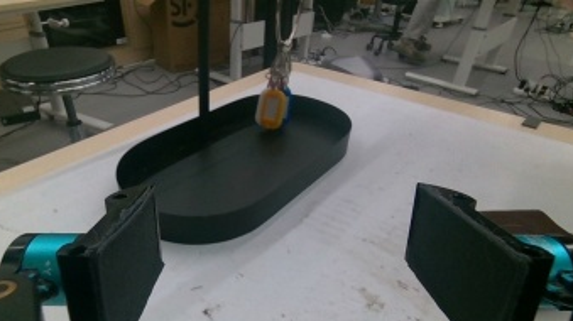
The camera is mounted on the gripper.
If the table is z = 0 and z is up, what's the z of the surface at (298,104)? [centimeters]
2.3
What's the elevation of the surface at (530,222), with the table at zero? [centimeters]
2.7
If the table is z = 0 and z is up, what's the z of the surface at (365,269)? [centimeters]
0.0
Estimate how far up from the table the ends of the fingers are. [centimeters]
13.5
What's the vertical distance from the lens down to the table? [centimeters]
20.8
